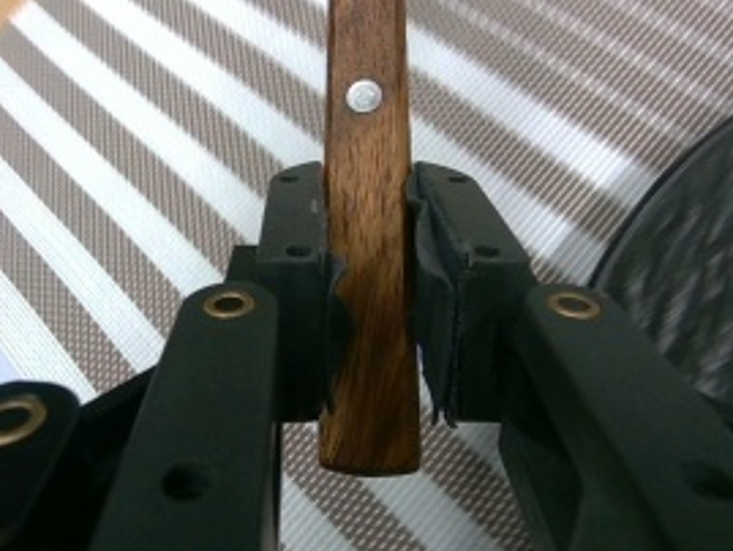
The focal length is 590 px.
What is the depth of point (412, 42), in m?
0.171
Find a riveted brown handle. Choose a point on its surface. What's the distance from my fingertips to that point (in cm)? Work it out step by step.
Where the fingertips would meet: at (356, 214), depth ≈ 10.8 cm
Riveted brown handle: at (369, 186), depth ≈ 10.7 cm
Forward = object depth − fingertip depth = 10.7 − 10.8 = -0.1 cm
Right of the fingertips ≈ 0.2 cm
Down from the fingertips ≈ -0.5 cm
Distance = √(forward² + right² + down²) = √((-0.1)² + 0.2² + (-0.5)²) = 0.5 cm
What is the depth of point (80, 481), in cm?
6.2
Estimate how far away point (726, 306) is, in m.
0.118
